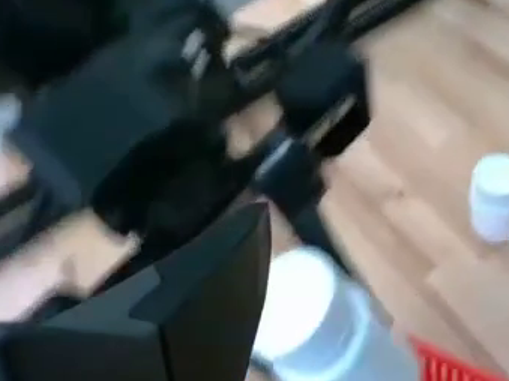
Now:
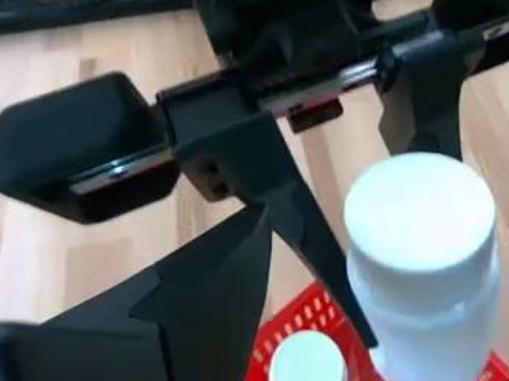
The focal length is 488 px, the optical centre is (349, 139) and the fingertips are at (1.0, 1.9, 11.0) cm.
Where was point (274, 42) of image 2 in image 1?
[158, 218]
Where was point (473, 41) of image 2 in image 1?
[305, 145]
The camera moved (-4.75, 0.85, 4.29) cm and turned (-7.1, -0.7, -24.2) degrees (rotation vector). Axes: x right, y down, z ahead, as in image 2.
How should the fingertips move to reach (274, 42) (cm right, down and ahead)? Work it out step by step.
In image 1: (158, 218)
Lens distortion: small
Corrected for the turn = (158, 218) rotated by (7.1, 0.7, 24.2) degrees = (162, 75)
Parallax in x = 162 - 274 = -112 px
Pixels from centre = 162 - 349 = -187 px
Depth = (focal length * move right - pixels from centre * move ahead) / parallax = (488 * (-4.75) - (-187) * 4.29) / (-112) = (-2318 - (-802.23)) / (-112) = -1515.77 / (-112) = 13.5 cm
Right of the camera = (x - centre x) * depth / focal length = (274 - 349) * 13.5 / 488 = -2.1 cm
Down from the camera = (y - centre y) * depth / focal length = (42 - 139) * 13.5 / 488 = -2.7 cm
Offset = (right, down, depth) - fingertips = (-2.1, -2.7, 13.5) - (1.0, 1.9, 11.0) = (-3.1, -4.6, 2.5) cm
Between the fingers? no
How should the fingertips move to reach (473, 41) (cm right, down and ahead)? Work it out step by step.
In image 1: (305, 145)
Lens distortion: small
Corrected for the turn = (305, 145) rotated by (7.1, 0.7, 24.2) degrees = (325, 69)
Parallax in x = 325 - 473 = -148 px
Pixels from centre = 325 - 349 = -24 px
Depth = (focal length * move right - pixels from centre * move ahead) / parallax = (488 * (-4.75) - (-24) * 4.29) / (-148) = (-2318 - (-102.96)) / (-148) = -2215.04 / (-148) = 15.0 cm
Right of the camera = (x - centre x) * depth / focal length = (473 - 349) * 15.0 / 488 = 3.8 cm
Down from the camera = (y - centre y) * depth / focal length = (41 - 139) * 15.0 / 488 = -3.0 cm
Offset = (right, down, depth) - fingertips = (3.8, -3.0, 15.0) - (1.0, 1.9, 11.0) = (2.8, -4.9, 4.0) cm
Between the fingers? no
